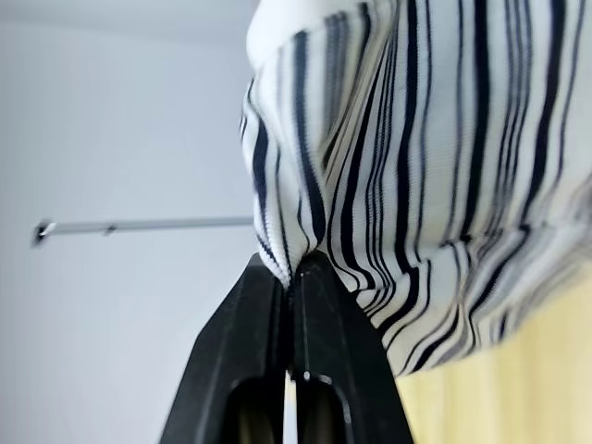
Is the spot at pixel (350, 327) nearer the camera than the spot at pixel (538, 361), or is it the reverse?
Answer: spot at pixel (350, 327)
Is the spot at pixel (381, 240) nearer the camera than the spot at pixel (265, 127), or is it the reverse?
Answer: spot at pixel (265, 127)
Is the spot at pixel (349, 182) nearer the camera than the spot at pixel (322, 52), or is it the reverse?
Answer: spot at pixel (322, 52)
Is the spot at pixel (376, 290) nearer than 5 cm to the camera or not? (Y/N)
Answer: N.
